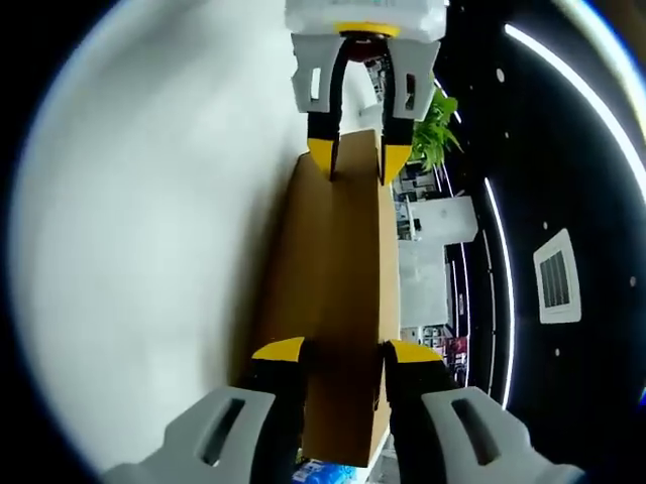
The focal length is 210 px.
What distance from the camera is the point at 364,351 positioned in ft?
0.333

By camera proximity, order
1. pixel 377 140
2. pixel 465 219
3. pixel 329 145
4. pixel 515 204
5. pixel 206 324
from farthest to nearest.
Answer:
pixel 465 219, pixel 515 204, pixel 377 140, pixel 329 145, pixel 206 324

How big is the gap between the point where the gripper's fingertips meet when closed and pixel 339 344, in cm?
2.2

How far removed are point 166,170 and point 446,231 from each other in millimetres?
5631

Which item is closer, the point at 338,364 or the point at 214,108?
the point at 338,364

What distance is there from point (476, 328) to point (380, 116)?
5527mm

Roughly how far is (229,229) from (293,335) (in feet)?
0.312

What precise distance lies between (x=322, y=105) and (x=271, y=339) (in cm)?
17.1

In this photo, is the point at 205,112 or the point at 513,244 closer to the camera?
the point at 205,112

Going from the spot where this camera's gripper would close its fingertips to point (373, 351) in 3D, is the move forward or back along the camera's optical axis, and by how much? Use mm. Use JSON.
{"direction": "back", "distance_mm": 27}

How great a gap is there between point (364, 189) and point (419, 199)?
18.392 ft

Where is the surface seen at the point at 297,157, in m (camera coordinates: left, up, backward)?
(0.053, 0.116, -0.257)

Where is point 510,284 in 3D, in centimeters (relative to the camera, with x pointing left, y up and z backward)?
(-312.1, -70.0, -287.5)

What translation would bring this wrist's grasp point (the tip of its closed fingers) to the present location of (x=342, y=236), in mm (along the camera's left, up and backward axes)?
(8, 62, -19)

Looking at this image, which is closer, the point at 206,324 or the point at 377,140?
the point at 206,324

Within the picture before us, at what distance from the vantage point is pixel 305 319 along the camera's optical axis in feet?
0.406

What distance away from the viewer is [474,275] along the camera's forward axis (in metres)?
4.514

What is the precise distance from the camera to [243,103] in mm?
166

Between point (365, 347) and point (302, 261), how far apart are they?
0.074m

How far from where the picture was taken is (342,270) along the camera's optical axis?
13.2 centimetres

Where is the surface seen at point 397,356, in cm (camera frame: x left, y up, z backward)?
(-2.8, -5.1, -8.7)

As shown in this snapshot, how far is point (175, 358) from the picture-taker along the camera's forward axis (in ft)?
0.296

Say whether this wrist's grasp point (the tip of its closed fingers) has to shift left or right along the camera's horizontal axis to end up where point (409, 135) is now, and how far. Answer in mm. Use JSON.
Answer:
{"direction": "right", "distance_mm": 44}

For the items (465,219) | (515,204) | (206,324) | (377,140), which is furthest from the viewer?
(465,219)

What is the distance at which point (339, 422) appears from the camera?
82 mm

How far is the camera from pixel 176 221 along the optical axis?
10.9 cm

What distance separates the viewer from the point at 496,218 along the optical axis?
332.3 centimetres
